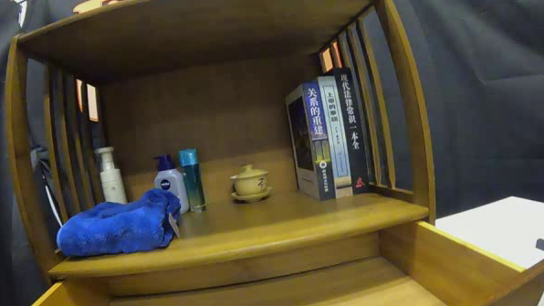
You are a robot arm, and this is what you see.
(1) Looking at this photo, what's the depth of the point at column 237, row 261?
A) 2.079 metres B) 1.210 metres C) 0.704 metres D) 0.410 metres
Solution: D)
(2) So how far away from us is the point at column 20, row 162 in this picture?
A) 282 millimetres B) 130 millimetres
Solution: A)
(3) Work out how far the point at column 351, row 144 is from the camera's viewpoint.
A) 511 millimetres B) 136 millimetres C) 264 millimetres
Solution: A)
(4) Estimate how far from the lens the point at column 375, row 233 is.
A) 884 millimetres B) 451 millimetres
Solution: B)
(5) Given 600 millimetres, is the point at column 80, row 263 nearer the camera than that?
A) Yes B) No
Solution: A)
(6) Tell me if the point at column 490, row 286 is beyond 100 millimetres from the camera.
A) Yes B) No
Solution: A)
